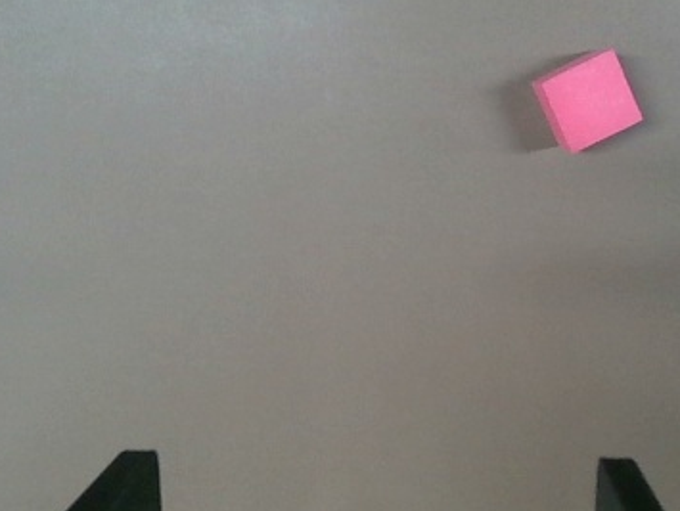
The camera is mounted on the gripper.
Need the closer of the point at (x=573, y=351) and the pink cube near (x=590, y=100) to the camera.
the pink cube near (x=590, y=100)
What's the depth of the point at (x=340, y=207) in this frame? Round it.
64 centimetres
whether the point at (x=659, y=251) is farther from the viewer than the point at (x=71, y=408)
no
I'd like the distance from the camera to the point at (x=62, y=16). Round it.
64 centimetres
